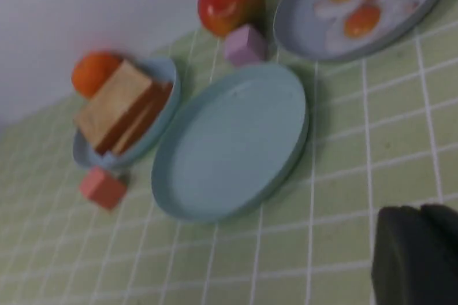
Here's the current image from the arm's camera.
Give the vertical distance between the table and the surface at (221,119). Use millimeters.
0
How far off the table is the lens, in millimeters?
316
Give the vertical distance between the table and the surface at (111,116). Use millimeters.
36
